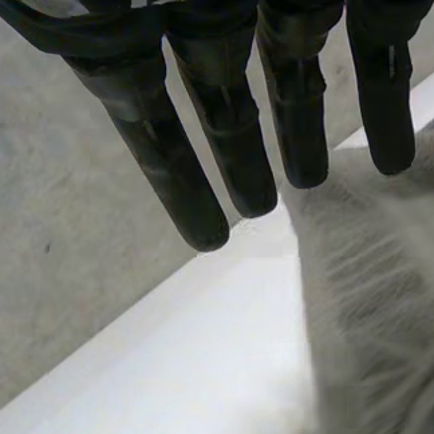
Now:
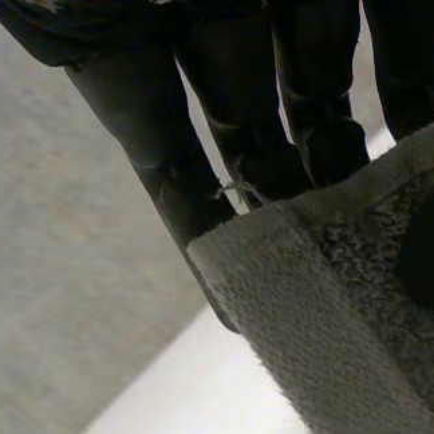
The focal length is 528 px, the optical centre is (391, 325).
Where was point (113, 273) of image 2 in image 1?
out of view
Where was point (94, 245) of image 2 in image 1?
out of view
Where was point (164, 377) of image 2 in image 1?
out of view
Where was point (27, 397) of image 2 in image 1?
out of view
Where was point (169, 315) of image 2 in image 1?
[16, 369]
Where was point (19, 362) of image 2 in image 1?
out of view
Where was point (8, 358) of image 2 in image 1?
out of view
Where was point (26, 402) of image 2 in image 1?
out of view
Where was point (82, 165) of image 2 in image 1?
out of view
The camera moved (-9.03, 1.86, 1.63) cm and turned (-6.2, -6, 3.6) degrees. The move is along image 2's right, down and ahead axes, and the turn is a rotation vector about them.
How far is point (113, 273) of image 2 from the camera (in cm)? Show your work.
In image 1: out of view, so can't triangulate
Depth ≈ 54.0 cm
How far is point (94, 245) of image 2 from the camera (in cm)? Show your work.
In image 1: out of view, so can't triangulate
Depth ≈ 52.6 cm
